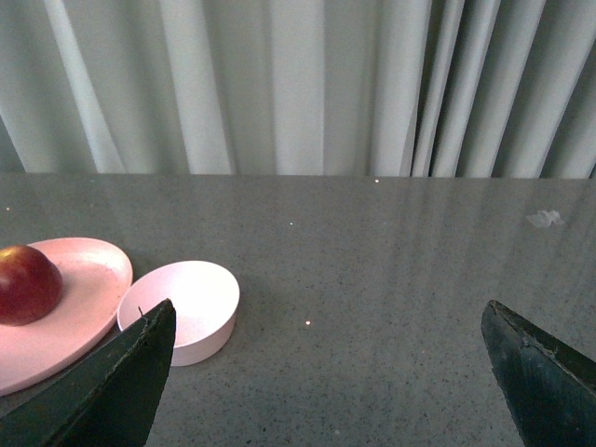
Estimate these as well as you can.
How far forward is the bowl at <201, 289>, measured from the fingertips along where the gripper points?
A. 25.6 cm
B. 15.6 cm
A. 25.6 cm
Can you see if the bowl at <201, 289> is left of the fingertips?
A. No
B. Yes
B. Yes
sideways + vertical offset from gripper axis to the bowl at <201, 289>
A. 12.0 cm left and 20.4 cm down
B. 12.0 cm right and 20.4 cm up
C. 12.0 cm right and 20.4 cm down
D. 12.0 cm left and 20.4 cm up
A. 12.0 cm left and 20.4 cm down
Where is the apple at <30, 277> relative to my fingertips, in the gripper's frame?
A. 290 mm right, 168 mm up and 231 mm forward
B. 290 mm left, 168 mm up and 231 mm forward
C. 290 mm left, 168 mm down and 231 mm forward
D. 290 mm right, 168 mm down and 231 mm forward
C. 290 mm left, 168 mm down and 231 mm forward
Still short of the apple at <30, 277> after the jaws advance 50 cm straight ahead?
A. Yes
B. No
B. No
